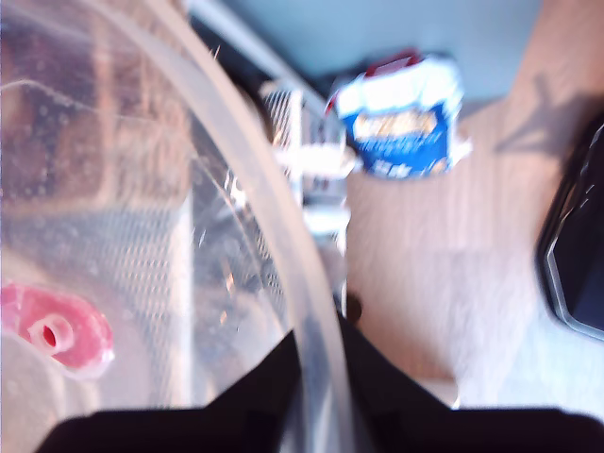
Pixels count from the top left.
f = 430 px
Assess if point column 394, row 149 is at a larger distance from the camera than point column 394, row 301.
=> No.
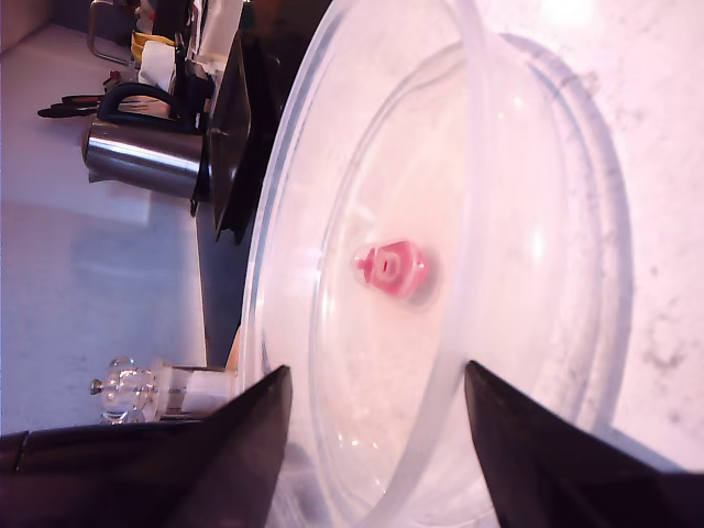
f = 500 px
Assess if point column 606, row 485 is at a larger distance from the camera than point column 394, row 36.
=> No.
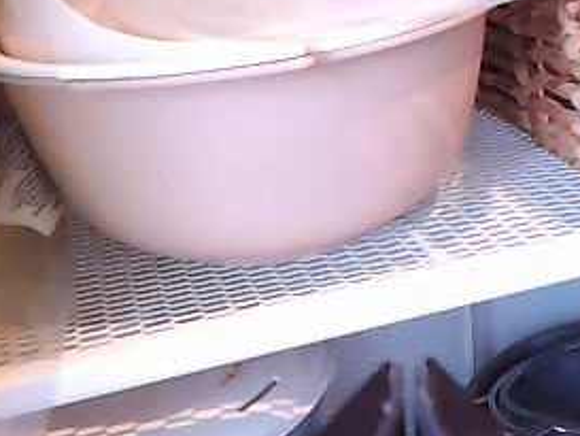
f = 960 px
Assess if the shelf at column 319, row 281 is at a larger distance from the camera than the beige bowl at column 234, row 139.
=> Yes.
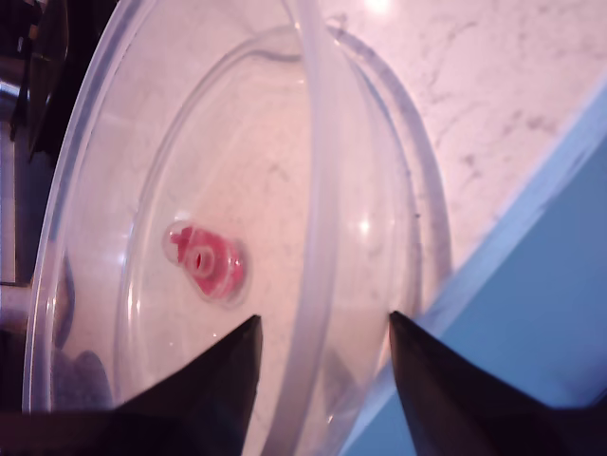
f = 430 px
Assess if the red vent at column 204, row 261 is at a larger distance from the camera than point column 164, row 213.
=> No.
